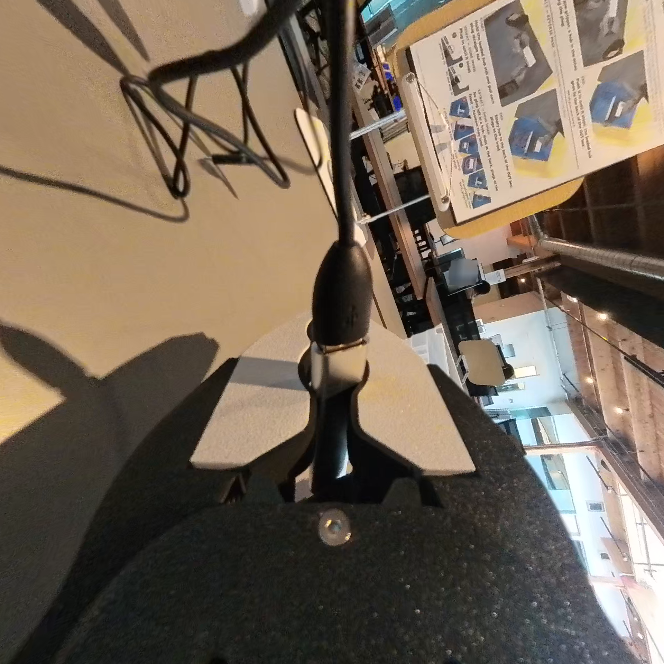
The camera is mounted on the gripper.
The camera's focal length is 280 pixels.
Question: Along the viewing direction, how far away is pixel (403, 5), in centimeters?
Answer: 486.3 centimeters

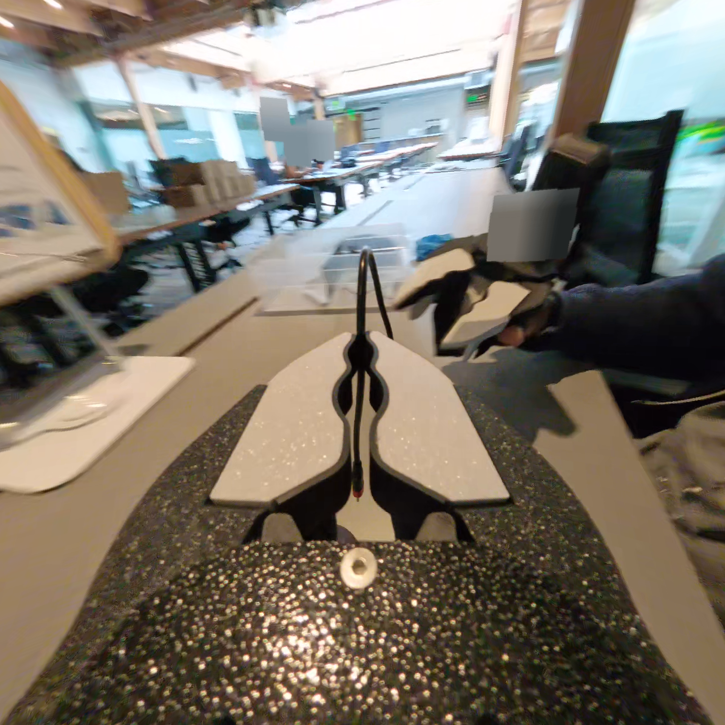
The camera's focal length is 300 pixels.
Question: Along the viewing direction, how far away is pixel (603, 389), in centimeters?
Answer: 34.2 centimeters

